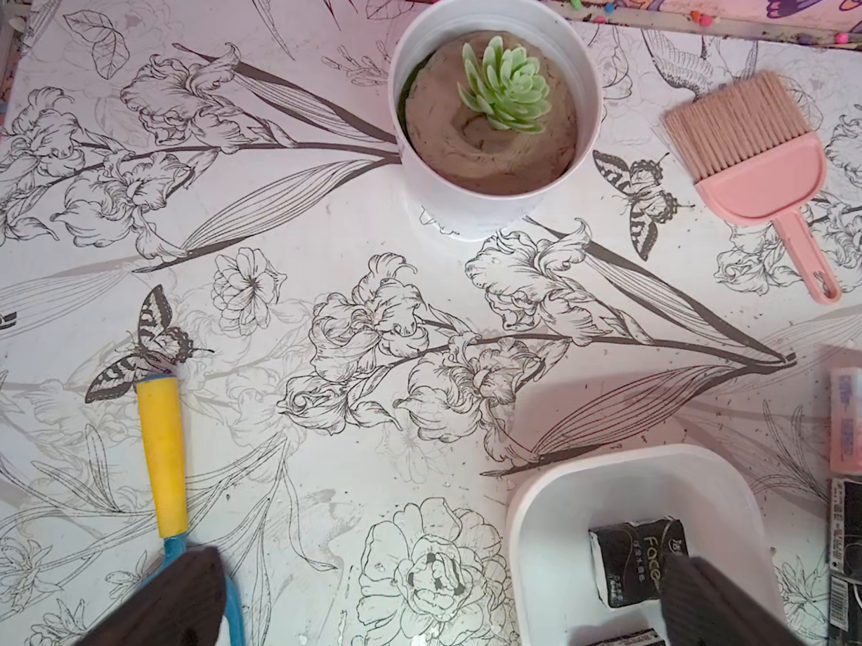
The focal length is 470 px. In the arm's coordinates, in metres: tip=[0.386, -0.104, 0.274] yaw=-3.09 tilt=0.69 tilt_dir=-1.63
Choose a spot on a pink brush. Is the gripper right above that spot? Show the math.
Pink brush: at (751, 150)
Going straight down, the gripper lands at: (417, 469)
Offset right in the image ≈ 0.284 m
Offset up in the image ≈ 0.247 m
Image right, in the arm's axes = (cos(yaw), sin(yaw)) = (cos(-3.09), sin(-3.09)) = (-0.999, -0.052)
Image up, in the arm's axes = (-sin(yaw), cos(yaw)) = (0.052, -0.999)
Move = offset right · image right + offset up · image up = 0.284 · (-0.999, -0.052) + 0.247 · (0.052, -0.999) = (-0.271, -0.262) m
Target = tip + move = (0.386, -0.104) + (-0.271, -0.262) = (0.115, -0.366) m
Distance to move = √((-0.271)² + (-0.262)²) = 0.377 m
Lined up (within 0.02 m)? 0.377 ≥ 0.02, so no
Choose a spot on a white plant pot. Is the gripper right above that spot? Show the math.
White plant pot: at (479, 7)
Going straight down, the gripper lands at: (417, 469)
Offset right in the image ≈ 0.032 m
Offset up in the image ≈ 0.272 m
Image right, in the arm's axes = (cos(yaw), sin(yaw)) = (cos(-3.09), sin(-3.09)) = (-0.999, -0.052)
Image up, in the arm's axes = (-sin(yaw), cos(yaw)) = (0.052, -0.999)
Move = offset right · image right + offset up · image up = 0.032 · (-0.999, -0.052) + 0.272 · (0.052, -0.999) = (-0.018, -0.273) m
Target = tip + move = (0.386, -0.104) + (-0.018, -0.273) = (0.368, -0.377) m
Distance to move = √((-0.018)² + (-0.273)²) = 0.274 m
Lined up (within 0.02 m)? 0.274 ≥ 0.02, so no
